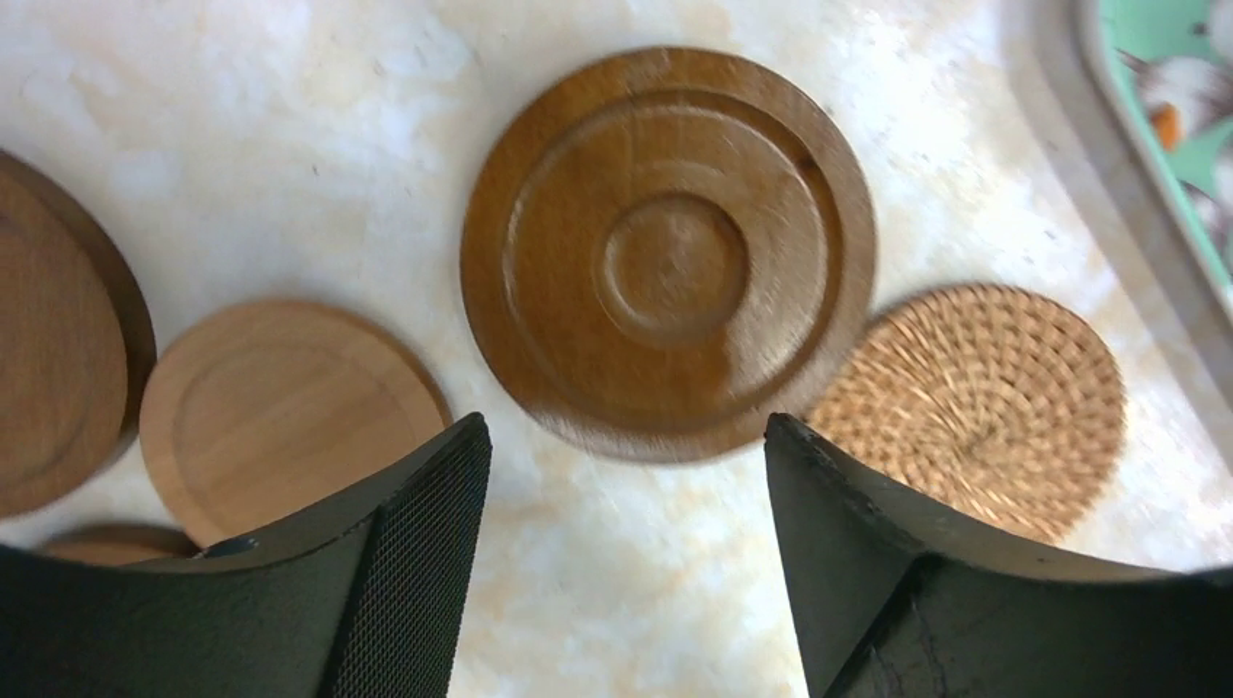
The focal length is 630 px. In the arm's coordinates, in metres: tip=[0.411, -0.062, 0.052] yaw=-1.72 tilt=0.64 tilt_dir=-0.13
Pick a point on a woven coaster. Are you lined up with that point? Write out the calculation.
Woven coaster: pixel (973, 403)
Spot straight below the gripper: (628, 393)
Gap right in the picture ≈ 0.102 m
Gap up in the picture ≈ -0.005 m
Picture right, in the arm's axes = (cos(yaw), sin(yaw)) = (cos(-1.72), sin(-1.72)) = (-0.149, -0.989)
Picture up, in the arm's axes = (-sin(yaw), cos(yaw)) = (0.989, -0.149)
Move = gap right * picture right + gap up * picture up = 0.102 * (-0.149, -0.989) + (-0.005) * (0.989, -0.149) = (-0.020, -0.100) m
Goal = tip + move = (0.411, -0.062) + (-0.020, -0.100) = (0.391, -0.162) m
Distance to move = sqrt((-0.020)^2 + (-0.100)^2) = 0.102 m
Lined up (within 0.02 m)? 0.102 >= 0.02, so no
